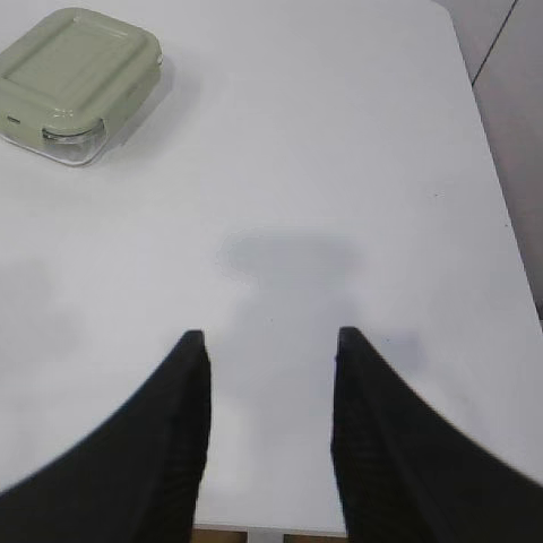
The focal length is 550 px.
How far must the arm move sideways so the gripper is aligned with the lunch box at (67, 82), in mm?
Left: 140 millimeters

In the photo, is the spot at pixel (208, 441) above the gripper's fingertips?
No

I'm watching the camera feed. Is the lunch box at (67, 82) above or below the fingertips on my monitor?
Above

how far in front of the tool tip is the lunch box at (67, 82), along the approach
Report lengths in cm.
32 centimeters

